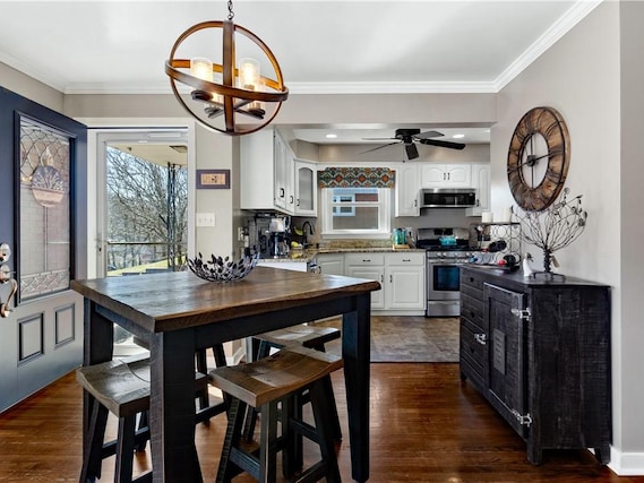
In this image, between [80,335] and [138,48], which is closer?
[138,48]

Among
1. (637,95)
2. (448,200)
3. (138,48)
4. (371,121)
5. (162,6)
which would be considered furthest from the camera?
(448,200)

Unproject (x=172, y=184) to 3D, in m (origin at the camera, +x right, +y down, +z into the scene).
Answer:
(-1.47, -0.56, 3.61)

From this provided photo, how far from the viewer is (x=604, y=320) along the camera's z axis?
174cm

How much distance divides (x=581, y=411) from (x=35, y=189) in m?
3.64

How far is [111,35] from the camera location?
239 centimetres

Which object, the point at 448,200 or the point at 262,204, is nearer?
the point at 262,204

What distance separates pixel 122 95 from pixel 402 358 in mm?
3388

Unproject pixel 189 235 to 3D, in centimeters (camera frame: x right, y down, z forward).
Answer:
(-114, -5, 317)

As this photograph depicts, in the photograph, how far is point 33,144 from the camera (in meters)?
2.63

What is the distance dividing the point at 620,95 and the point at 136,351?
4088 millimetres

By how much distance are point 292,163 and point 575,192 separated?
3392 millimetres

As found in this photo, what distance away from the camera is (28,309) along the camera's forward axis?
2552 millimetres

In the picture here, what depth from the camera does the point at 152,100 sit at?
3.18 metres

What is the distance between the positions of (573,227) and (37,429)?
3365 millimetres

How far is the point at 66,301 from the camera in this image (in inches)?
115

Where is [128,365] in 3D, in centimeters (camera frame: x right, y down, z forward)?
(-80, 51, 152)

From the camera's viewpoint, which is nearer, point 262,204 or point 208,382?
point 208,382

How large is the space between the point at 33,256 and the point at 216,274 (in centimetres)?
190

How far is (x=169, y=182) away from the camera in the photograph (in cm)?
362

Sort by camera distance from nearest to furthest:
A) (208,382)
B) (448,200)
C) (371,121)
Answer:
(208,382), (371,121), (448,200)

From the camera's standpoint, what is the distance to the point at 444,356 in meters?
3.28

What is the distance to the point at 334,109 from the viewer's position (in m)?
3.12
